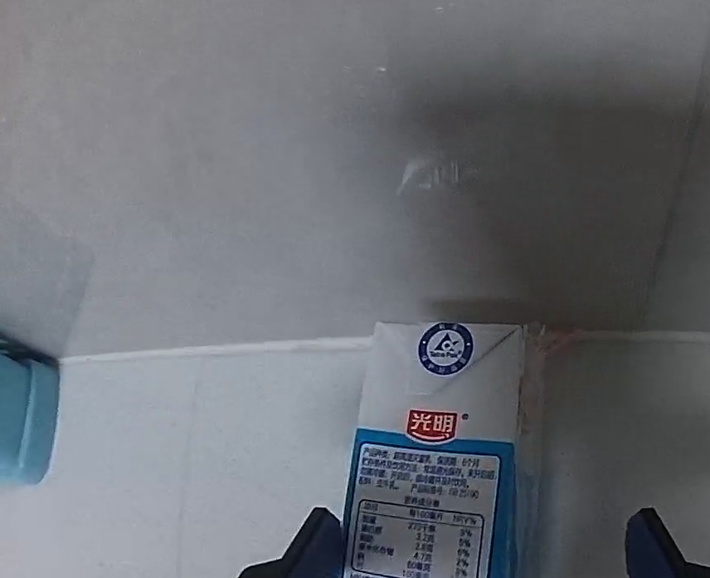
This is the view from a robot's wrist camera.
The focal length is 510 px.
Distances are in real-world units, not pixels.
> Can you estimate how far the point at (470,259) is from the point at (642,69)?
7.3 cm.
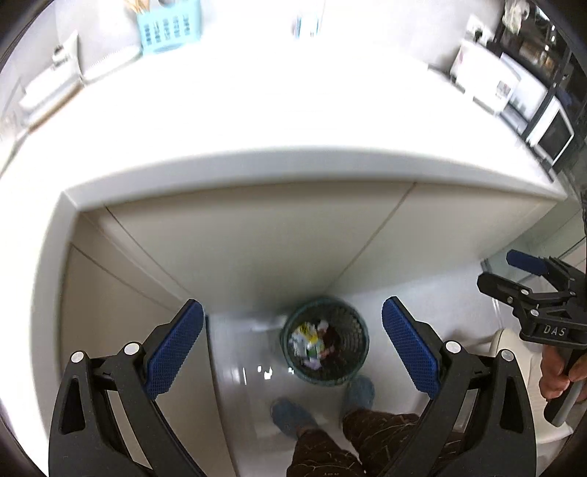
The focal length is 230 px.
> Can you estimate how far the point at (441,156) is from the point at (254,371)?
90.0 cm.
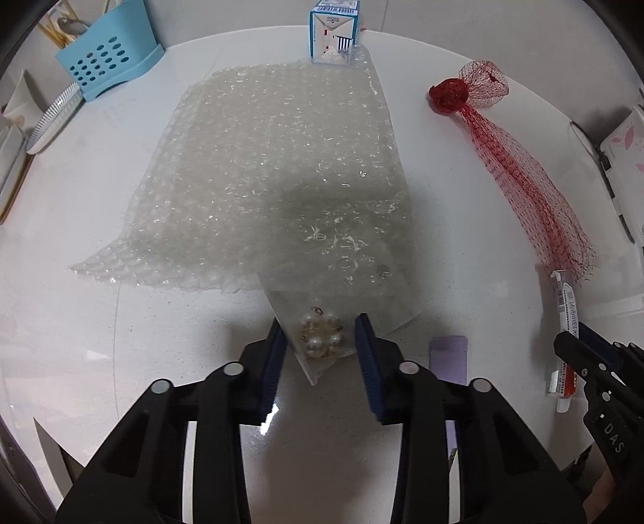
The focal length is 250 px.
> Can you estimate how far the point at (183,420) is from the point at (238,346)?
6.5 cm.
